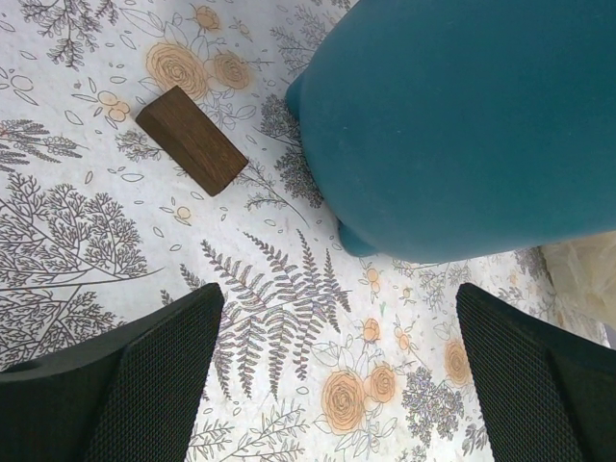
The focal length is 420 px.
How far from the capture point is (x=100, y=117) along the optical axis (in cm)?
22.8

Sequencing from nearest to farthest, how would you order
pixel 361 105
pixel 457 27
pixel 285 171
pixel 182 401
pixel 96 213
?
pixel 182 401 → pixel 457 27 → pixel 96 213 → pixel 361 105 → pixel 285 171

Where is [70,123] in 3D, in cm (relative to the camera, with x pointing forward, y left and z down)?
(21.7, 11.8, -5.4)

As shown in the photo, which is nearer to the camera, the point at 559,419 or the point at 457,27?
the point at 559,419

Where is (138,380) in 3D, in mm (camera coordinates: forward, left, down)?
(92, 36, 32)

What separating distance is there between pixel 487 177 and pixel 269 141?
15.7 centimetres

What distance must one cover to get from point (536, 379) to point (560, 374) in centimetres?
1.0

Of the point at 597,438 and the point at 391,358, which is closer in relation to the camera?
the point at 597,438

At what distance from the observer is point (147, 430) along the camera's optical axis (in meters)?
0.096

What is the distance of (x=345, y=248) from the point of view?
12.45 inches

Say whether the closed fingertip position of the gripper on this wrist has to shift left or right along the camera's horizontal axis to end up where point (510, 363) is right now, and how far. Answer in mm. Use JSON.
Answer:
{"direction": "right", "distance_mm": 38}

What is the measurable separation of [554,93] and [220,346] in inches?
8.10

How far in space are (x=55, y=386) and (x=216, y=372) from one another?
0.169 metres

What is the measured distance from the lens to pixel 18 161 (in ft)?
0.651

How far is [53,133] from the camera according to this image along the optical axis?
211 millimetres

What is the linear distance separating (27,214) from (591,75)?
24.5 centimetres

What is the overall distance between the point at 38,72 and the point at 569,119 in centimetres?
24.9

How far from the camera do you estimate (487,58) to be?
18.0 cm

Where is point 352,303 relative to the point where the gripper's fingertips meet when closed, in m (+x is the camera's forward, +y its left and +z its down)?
(0.158, -0.022, 0.034)

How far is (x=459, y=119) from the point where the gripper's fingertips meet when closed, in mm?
109

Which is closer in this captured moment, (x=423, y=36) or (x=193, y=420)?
(x=193, y=420)

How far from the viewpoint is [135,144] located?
0.235 m

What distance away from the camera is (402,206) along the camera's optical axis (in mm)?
244

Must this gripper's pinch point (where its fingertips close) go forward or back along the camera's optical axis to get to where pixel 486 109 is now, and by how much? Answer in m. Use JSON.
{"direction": "forward", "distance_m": 0.038}

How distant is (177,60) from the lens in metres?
0.268

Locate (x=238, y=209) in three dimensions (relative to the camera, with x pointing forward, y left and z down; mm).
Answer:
(265, 43, -14)

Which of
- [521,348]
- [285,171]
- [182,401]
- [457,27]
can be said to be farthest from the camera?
[285,171]
